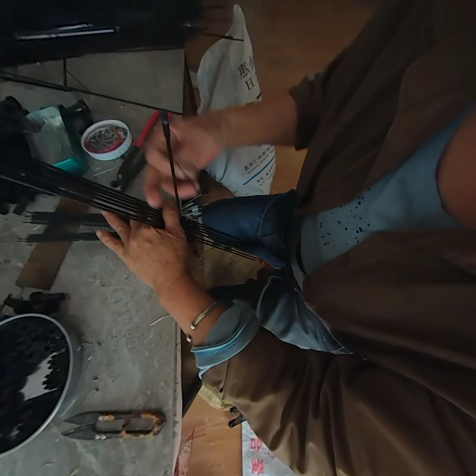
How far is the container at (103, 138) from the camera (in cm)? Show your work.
Edges: (80, 140), (132, 140)
Actual size ≈ 10.1 cm
Size in the image = 132 − 80 = 52 px
Focal length ≈ 200 px
Depth = focal length × actual size ÷ size in the image = 200 × 10.1 ÷ 52 = 38.8 cm
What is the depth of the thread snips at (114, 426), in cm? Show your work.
Edges: (64, 421), (165, 418)
Actual size ≈ 11.9 cm
Size in the image = √((165 − 64)² + (421 − 418)²) = 101 px
Depth = focal length × actual size ÷ size in the image = 200 × 11.9 ÷ 101 = 23.6 cm
